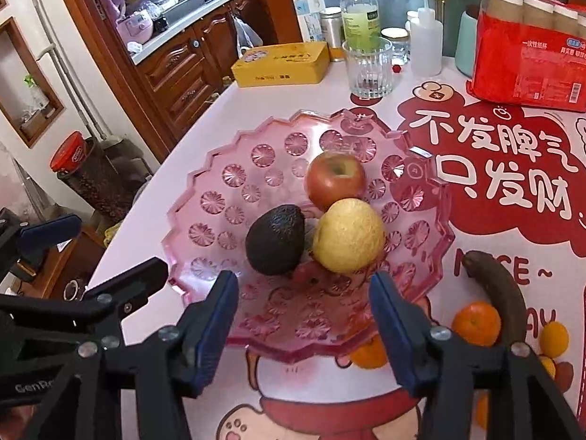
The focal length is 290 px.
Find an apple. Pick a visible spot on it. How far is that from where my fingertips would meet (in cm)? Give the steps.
Where the fingertips would meet: pixel (305, 281), depth ≈ 12.9 cm
Apple: pixel (335, 177), depth ≈ 28.4 cm
Ahead = object depth - fingertip depth = 28.4 - 12.9 = 15.5 cm
Right of the fingertips ≈ 3.0 cm
Down from the fingertips ≈ -6.0 cm
Total distance = √(ahead² + right² + down²) = √(15.5² + 3.0² + (-6.0)²) = 16.9 cm
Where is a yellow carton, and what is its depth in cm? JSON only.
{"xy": [282, 64], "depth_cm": 50.0}
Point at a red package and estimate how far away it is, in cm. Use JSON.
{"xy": [524, 64], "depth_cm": 31.9}
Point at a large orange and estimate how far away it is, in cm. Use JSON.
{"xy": [476, 322], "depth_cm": 19.3}
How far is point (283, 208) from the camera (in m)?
0.29
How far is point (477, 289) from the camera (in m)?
0.24
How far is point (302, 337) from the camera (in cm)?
19.8
